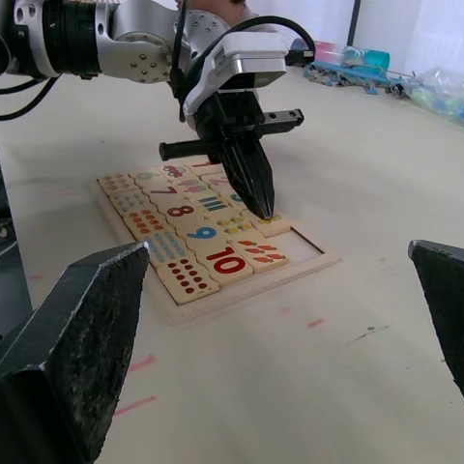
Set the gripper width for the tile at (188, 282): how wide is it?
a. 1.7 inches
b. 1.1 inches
b.

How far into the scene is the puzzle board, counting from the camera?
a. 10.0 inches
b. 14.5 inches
a.

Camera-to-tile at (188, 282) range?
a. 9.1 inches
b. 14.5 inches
a.

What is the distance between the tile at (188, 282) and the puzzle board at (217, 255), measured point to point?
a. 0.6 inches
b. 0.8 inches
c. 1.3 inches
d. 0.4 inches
c.

